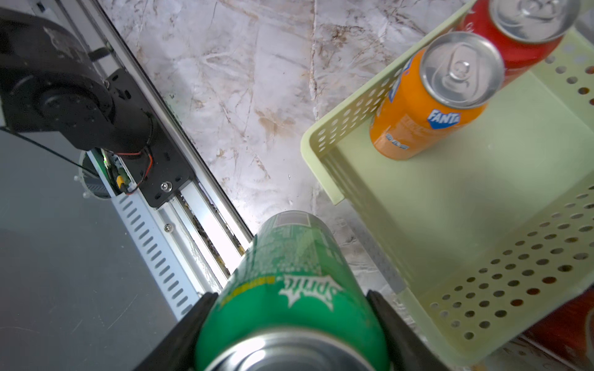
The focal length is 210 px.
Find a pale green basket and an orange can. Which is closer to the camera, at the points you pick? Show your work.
Pale green basket: at (477, 215), depth ≈ 23.6 cm
Orange can: at (448, 80), depth ≈ 14.4 cm
Depths: 14.4 < 23.6
Closer: orange can
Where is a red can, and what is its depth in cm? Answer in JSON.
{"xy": [524, 26], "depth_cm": 14.3}
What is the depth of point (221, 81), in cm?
29.7
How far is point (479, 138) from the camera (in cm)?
24.5
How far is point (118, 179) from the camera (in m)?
0.29
